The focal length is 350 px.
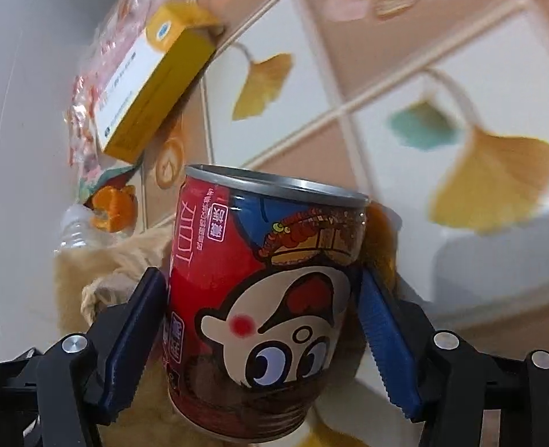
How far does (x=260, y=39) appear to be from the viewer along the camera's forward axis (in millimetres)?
176

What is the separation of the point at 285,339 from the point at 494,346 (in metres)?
0.064

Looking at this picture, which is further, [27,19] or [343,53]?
[27,19]

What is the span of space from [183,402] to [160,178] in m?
0.176

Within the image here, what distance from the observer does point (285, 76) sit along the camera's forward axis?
0.160 metres

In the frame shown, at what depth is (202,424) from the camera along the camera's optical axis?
0.097 m

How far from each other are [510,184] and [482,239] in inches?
0.74

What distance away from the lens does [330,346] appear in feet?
0.341

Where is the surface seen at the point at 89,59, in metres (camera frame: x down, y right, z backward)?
(-0.268, -0.314, -0.487)

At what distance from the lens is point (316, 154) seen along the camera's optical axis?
14.5cm

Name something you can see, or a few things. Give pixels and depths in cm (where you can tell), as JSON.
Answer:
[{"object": "red cartoon-printed can", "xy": [270, 296], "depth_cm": 8.8}, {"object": "brown paper", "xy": [116, 267]}]

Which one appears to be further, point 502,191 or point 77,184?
point 77,184

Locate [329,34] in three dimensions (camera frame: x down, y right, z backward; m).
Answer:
(-0.084, 0.026, -0.141)

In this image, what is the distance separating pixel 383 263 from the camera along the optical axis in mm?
119

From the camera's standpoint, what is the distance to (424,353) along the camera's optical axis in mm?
74

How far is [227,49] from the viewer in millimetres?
198

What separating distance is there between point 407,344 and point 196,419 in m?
0.068

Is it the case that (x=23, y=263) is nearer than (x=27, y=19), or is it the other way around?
(x=23, y=263)
